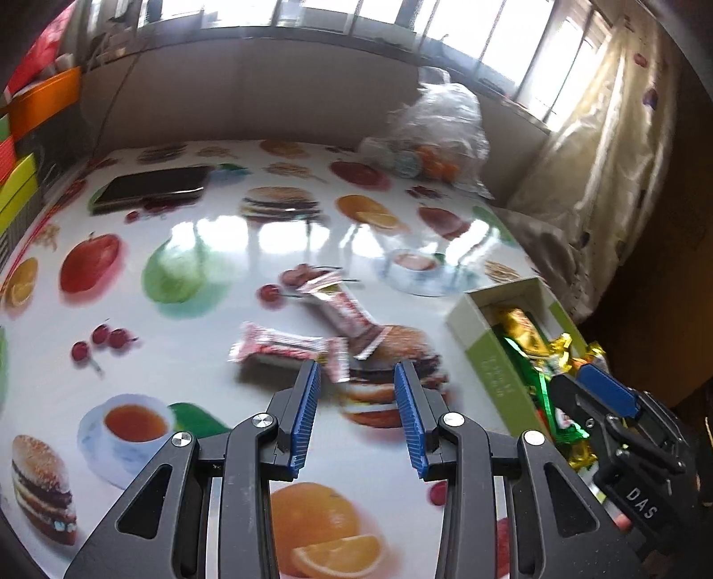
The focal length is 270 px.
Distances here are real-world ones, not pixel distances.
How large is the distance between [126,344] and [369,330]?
0.602 ft

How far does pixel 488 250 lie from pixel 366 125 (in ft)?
1.082

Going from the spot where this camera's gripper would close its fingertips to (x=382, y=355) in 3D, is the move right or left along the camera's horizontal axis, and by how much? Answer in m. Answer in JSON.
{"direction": "right", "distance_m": 0.021}

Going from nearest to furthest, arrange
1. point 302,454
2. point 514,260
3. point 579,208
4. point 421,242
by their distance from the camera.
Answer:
point 302,454 → point 421,242 → point 514,260 → point 579,208

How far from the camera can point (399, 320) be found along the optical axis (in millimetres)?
227

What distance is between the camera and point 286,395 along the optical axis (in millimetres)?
94

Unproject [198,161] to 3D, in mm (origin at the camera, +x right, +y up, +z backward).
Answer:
(-228, 202, -319)

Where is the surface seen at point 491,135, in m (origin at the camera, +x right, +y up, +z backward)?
(0.327, 0.390, -0.506)

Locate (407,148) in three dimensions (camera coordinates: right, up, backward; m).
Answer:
(0.089, 0.248, -0.398)

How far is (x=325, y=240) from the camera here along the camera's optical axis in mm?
268

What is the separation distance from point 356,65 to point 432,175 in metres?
0.253

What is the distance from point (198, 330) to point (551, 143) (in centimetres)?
84.8

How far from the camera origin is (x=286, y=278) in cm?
22.5

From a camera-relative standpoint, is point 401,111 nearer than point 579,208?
Yes

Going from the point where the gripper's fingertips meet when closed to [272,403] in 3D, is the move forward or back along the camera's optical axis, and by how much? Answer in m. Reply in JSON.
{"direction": "back", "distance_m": 0.042}

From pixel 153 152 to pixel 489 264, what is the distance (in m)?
0.553

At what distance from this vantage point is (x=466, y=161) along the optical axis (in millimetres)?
376

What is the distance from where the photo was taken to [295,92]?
375 millimetres

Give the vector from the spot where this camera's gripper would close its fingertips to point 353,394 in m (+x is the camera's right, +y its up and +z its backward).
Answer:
(0.000, -0.029, -0.046)

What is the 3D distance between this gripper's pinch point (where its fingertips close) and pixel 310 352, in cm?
4.7

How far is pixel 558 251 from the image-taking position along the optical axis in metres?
0.528

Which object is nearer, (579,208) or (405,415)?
(405,415)

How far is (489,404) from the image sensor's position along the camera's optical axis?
0.194m

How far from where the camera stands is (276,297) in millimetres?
210

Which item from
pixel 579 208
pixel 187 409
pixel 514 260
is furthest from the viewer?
pixel 579 208

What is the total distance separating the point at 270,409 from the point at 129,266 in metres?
0.213
